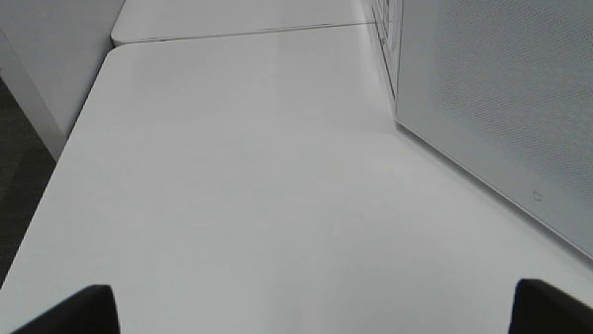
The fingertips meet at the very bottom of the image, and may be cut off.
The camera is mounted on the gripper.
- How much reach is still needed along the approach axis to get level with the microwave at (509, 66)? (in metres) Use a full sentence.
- Looking down the gripper's axis, the fingertips are behind the microwave by 0.268 m.
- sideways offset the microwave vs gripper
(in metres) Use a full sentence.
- The sideways correction needed to align the end effector with the microwave is 0.147 m right.
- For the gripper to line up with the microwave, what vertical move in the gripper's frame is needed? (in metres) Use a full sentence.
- Viewed through the wrist-mounted camera, the microwave is displaced vertically from the gripper's boresight by 0.028 m up.
